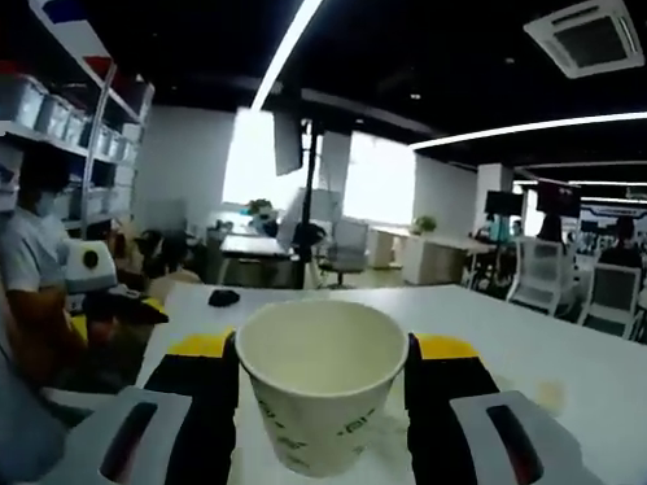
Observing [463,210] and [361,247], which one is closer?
[361,247]

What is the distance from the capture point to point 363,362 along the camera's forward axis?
0.400 feet

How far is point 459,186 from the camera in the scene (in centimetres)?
628.8

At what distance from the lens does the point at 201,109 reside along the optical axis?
4.412m

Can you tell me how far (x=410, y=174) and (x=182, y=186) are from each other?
4875 millimetres

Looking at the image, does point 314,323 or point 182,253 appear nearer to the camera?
point 314,323

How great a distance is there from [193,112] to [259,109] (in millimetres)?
1363

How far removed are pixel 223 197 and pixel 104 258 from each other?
15.902ft

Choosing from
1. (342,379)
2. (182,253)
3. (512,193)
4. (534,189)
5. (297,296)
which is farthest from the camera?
(534,189)

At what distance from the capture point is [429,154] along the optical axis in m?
5.936

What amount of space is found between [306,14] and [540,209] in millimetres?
2800

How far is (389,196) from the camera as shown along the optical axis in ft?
19.272

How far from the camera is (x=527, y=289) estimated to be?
1696mm

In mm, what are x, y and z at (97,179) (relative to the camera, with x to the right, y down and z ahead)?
(-2908, -710, 2585)

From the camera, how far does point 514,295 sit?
1818 mm

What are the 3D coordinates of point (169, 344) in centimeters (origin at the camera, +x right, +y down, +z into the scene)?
(-29.6, 20.7, 44.9)

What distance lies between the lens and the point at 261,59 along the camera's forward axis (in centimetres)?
296.4

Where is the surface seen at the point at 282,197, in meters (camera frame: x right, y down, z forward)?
(-0.788, -0.847, 5.140)

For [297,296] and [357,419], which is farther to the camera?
[297,296]

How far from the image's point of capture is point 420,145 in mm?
5383

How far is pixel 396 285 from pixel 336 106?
3.153 meters

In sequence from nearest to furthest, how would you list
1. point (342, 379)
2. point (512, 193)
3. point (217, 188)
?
point (342, 379), point (512, 193), point (217, 188)

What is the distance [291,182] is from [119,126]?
3.280m
